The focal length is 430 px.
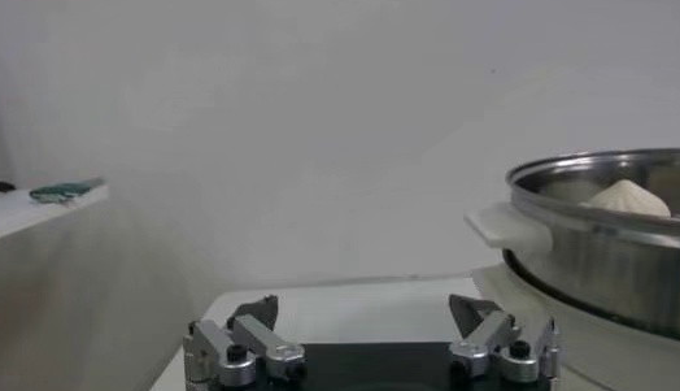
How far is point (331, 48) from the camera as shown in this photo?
0.64m

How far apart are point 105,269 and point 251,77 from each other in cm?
42.4

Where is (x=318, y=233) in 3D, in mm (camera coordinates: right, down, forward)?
(-35, 62, 702)

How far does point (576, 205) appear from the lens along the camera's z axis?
274 mm

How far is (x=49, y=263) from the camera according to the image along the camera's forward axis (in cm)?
74.9

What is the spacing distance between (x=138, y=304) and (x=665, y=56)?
3.042 feet

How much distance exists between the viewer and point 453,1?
608 mm

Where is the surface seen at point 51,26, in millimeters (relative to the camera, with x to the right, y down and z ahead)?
(-446, -260, 659)

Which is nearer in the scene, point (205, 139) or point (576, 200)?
point (576, 200)

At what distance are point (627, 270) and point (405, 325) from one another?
35.3 cm

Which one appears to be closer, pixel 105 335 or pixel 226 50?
pixel 226 50

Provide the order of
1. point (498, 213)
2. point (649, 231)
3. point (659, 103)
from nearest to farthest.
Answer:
point (649, 231) → point (498, 213) → point (659, 103)

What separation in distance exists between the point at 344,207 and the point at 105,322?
0.49 m

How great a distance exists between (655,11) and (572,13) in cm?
11.4

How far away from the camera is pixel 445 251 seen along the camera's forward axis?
695mm

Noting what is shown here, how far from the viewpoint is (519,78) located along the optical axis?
2.055ft

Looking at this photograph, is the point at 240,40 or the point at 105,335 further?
the point at 105,335

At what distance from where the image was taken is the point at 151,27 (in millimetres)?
647

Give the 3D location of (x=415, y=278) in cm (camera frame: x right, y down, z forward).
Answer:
(12.6, 13.8, 70.3)

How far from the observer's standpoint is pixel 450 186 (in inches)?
26.40

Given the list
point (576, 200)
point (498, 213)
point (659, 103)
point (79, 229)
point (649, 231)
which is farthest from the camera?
point (79, 229)

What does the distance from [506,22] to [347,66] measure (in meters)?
0.24

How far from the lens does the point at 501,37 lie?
615 millimetres
